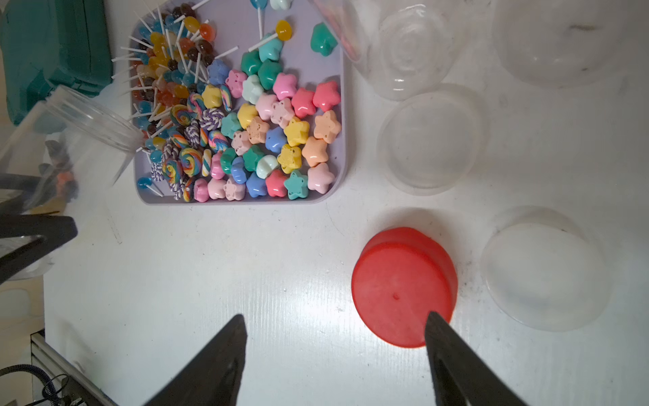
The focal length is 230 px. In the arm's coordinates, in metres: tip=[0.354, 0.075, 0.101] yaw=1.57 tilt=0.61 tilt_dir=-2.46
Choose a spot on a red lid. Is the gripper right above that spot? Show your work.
Red lid: pixel (396, 281)
Spot straight below the gripper: (369, 279)
Error right in the image ≈ 0.018 m
Error up in the image ≈ 0.001 m
Image right, in the arm's axes = (cos(yaw), sin(yaw)) = (cos(1.57), sin(1.57)) = (0.001, 1.000)
Image up, in the arm's axes = (-sin(yaw), cos(yaw)) = (-1.000, 0.001)
Move = error right * image right + error up * image up = 0.018 * (0.001, 1.000) + 0.001 * (-1.000, 0.001) = (-0.001, 0.018) m
Goal = tip + move = (0.354, 0.075) + (-0.001, 0.018) = (0.353, 0.093) m
Length of the move = sqrt((-0.001)^2 + 0.018^2) = 0.018 m
Lined up (within 0.02 m)? 0.018 < 0.02, so yes
